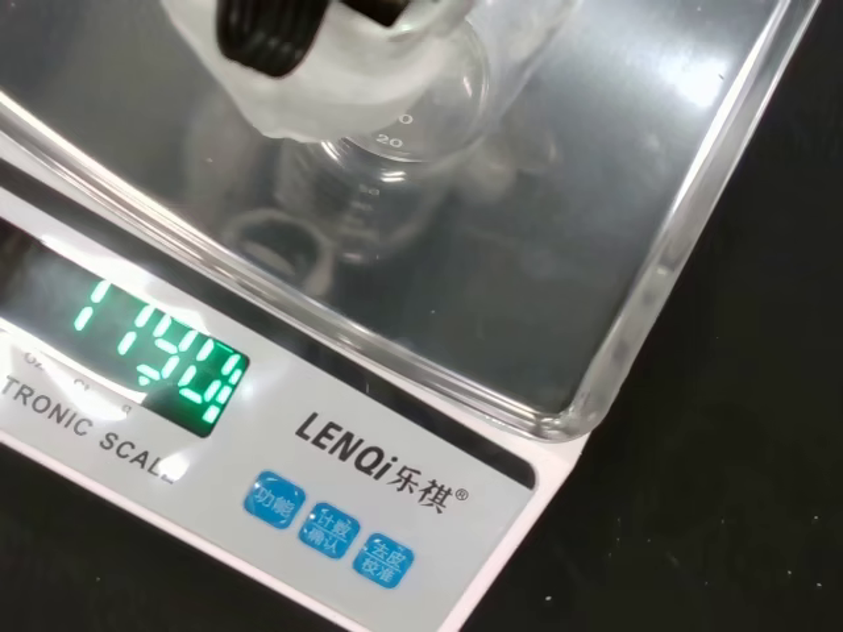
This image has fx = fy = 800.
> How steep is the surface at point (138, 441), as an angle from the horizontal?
24 deg
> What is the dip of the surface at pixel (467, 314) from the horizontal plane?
14 deg
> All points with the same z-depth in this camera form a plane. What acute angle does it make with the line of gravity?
75 deg
